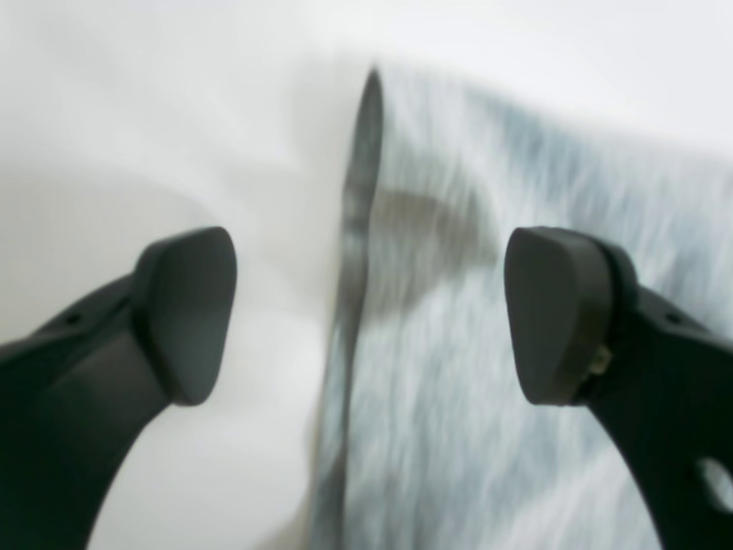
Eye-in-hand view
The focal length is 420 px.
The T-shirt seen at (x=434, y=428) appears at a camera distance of 5.2 inches.
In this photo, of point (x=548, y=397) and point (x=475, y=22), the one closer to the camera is point (x=548, y=397).
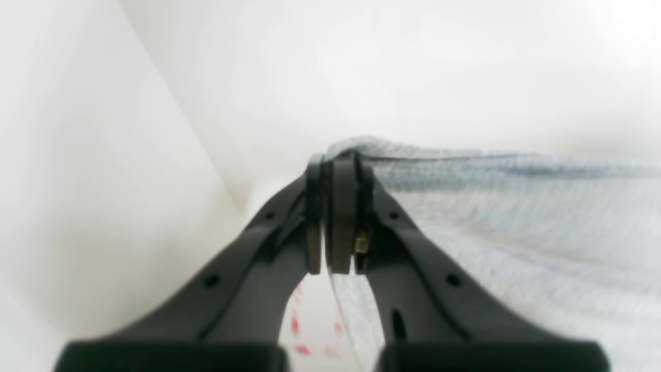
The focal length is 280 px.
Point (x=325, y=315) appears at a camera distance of 19.1 inches.
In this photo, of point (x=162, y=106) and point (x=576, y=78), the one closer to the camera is point (x=576, y=78).
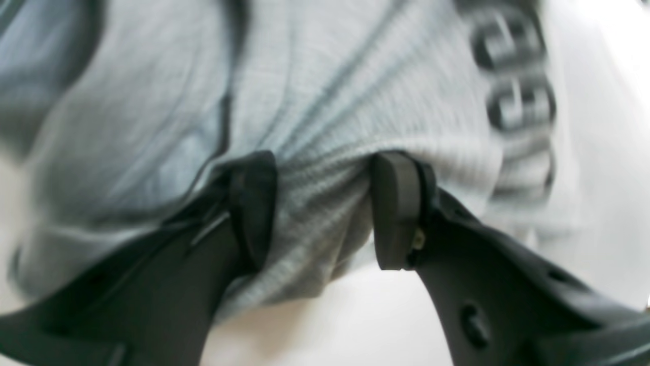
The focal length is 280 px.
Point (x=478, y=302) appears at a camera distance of 2.7 inches.
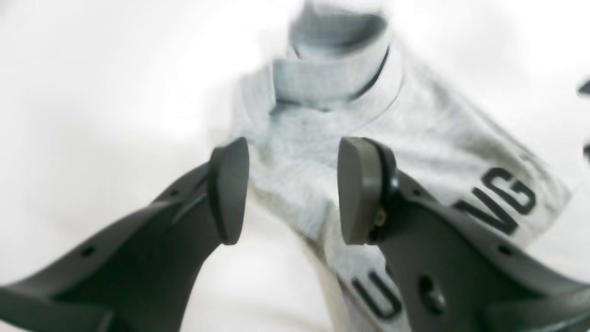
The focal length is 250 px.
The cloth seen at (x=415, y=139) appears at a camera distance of 8.4 inches.
